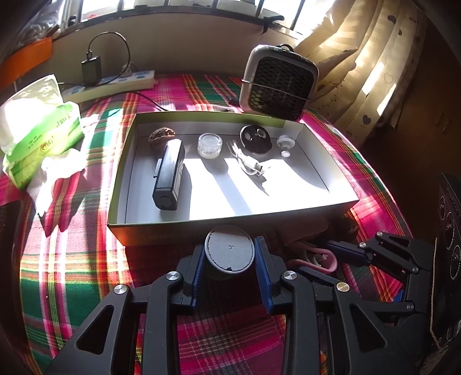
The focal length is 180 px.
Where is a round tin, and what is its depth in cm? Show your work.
Location: (229, 252)
Edges: (221, 225), (237, 274)
Apparent size = √((237 − 221)² + (274 − 225)²) = 52 px
Actual size ≈ 3.3 cm
Distance from the camera = focal length × actual size / apparent size = 180 × 3.3 / 52 = 11.4 cm
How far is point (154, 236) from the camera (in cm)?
11.3
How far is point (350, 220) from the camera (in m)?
0.162
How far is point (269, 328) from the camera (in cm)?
10.6
